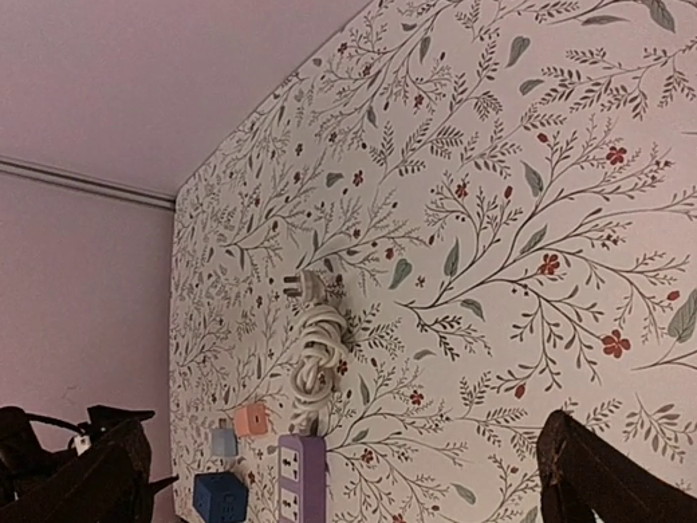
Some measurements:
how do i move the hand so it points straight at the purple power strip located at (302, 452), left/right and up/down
Left 3.8 cm; down 31.9 cm

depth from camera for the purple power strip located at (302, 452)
About 43.0 cm

